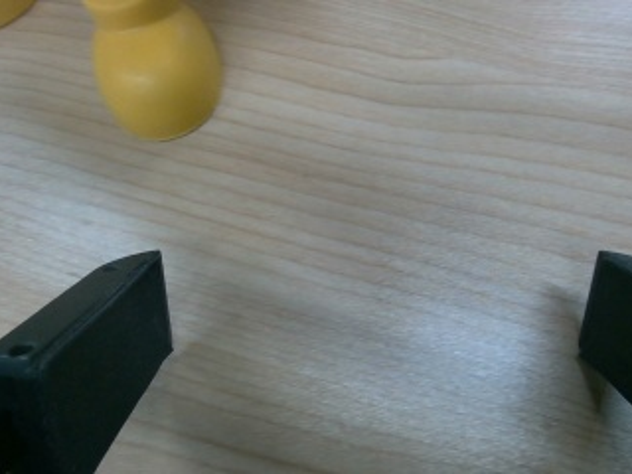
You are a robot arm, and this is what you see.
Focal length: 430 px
From the viewpoint, the point at <552, 26> is farther than the point at <133, 316> by approximately 60 mm.
As far as I can tell, the point at <214, 273> is 109 mm from the camera.
The point at <42, 34> sits 149 mm from the camera.
Between the point at <340, 60> and the point at <245, 338>, the one closer to the camera is the point at <245, 338>.
The segment joining the point at <245, 338> and the point at <340, 60> has a length of 89 mm.
Seen from the camera, the point at <14, 265> lies at a depth of 115 mm.
The point at <14, 265> and the point at <42, 34> sit about 85 mm from each other.
